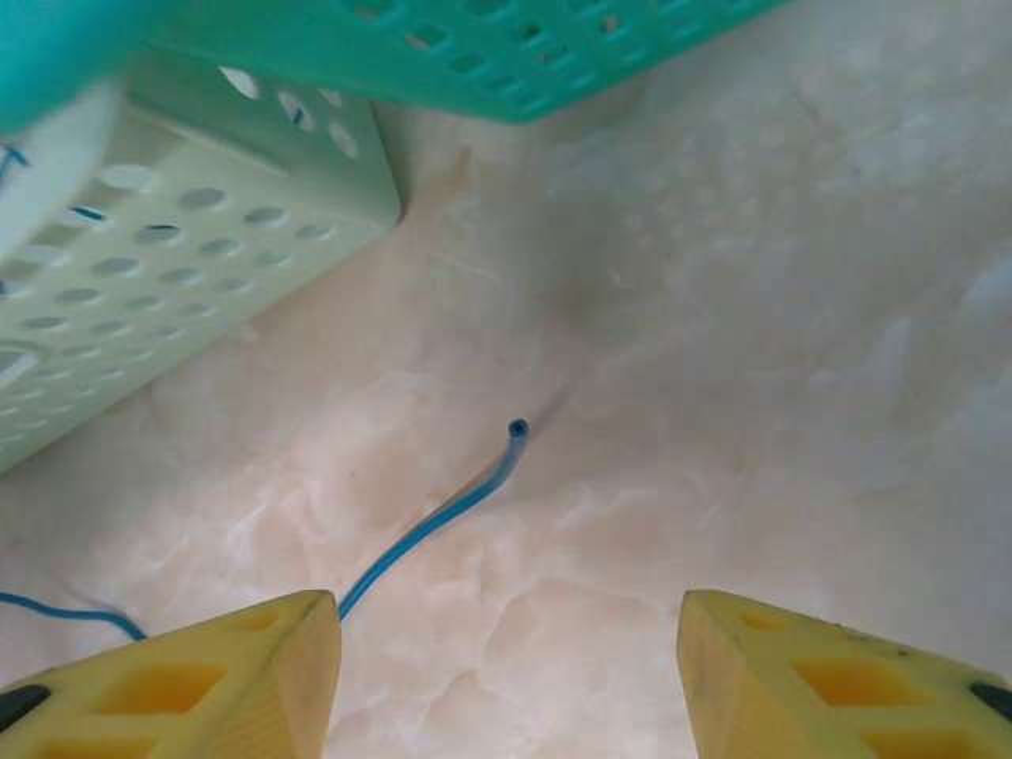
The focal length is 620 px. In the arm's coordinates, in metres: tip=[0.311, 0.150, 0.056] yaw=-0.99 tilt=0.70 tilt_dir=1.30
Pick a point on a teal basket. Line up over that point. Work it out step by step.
Teal basket: at (490, 59)
Spot straight below the gripper: (614, 559)
Offset right in the image ≈ -0.004 m
Offset up in the image ≈ 0.090 m
Image right, in the arm's axes = (cos(yaw), sin(yaw)) = (cos(-0.99), sin(-0.99)) = (0.549, -0.836)
Image up, in the arm's axes = (-sin(yaw), cos(yaw)) = (0.836, 0.549)
Move = offset right · image right + offset up · image up = -0.004 · (0.549, -0.836) + 0.090 · (0.836, 0.549) = (0.073, 0.053) m
New position = tip + move = (0.311, 0.150) + (0.073, 0.053) = (0.384, 0.203) m
Distance to move = √(0.073² + 0.053²) = 0.090 m
Already lined up (within 0.02 m)? 0.090 ≥ 0.02, so no
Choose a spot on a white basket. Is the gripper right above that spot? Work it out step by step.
White basket: at (237, 185)
Spot straight below the gripper: (614, 559)
Offset right in the image ≈ -0.053 m
Offset up in the image ≈ 0.074 m
Image right, in the arm's axes = (cos(yaw), sin(yaw)) = (cos(-0.99), sin(-0.99)) = (0.549, -0.836)
Image up, in the arm's axes = (-sin(yaw), cos(yaw)) = (0.836, 0.549)
Move = offset right · image right + offset up · image up = -0.053 · (0.549, -0.836) + 0.074 · (0.836, 0.549) = (0.033, 0.085) m
New position = tip + move = (0.311, 0.150) + (0.033, 0.085) = (0.344, 0.235) m
Distance to move = √(0.033² + 0.085²) = 0.091 m
Lined up (within 0.02 m)? 0.091 ≥ 0.02, so no
